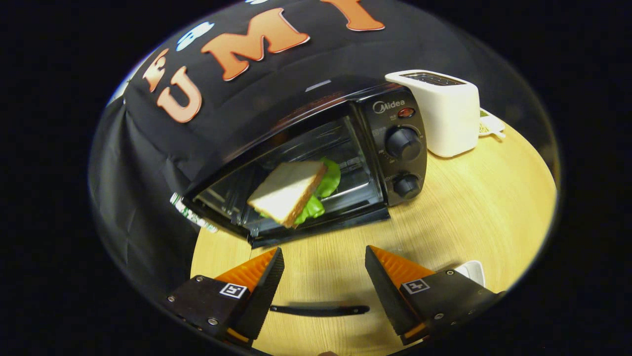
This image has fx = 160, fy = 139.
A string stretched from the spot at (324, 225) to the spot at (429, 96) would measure 285 mm.
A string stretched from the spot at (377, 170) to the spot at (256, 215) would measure 226 mm.
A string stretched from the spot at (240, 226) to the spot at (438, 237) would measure 319 mm.
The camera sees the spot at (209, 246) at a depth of 367 mm.
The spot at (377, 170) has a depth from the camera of 152 mm.
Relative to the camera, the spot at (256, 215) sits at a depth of 273 mm.
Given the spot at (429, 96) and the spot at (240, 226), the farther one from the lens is the spot at (240, 226).
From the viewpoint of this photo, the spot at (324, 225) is 234 mm away.
